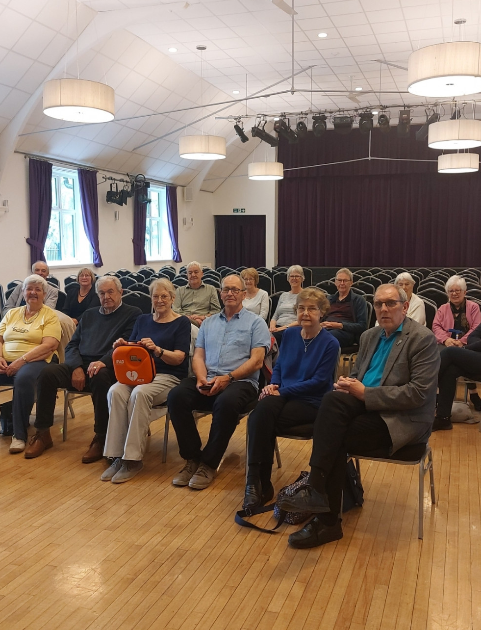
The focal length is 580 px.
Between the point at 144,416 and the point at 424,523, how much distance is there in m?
1.80

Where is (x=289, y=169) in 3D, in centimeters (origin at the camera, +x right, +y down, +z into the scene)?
(133, -394, 1576)

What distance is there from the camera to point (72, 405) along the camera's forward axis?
5.50m

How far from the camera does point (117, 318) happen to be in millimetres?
4401

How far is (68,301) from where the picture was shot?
6197mm

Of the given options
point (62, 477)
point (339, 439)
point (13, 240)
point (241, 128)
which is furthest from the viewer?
point (241, 128)

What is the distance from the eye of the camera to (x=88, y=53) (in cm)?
885

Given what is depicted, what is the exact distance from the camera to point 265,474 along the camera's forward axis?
343 cm

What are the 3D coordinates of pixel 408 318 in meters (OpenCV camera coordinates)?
(0.90, 0.02, 3.12)

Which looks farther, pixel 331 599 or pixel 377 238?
pixel 377 238

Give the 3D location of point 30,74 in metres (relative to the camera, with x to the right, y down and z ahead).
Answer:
(-3.12, -3.57, 8.62)

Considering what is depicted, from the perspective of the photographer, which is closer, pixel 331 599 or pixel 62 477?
pixel 331 599

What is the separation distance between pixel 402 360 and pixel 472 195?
523 inches

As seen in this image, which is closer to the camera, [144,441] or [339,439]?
[339,439]

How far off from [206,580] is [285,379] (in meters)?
1.29

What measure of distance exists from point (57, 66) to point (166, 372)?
6.70 metres

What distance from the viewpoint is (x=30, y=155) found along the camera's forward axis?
407 inches

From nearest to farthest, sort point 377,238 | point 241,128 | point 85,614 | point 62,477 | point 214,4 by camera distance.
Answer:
point 85,614, point 62,477, point 214,4, point 241,128, point 377,238

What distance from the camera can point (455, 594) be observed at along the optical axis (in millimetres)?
2503

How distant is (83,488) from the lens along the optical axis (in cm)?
362

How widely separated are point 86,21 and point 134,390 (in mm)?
6566

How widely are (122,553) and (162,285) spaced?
184 centimetres

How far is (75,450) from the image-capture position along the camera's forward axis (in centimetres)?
427
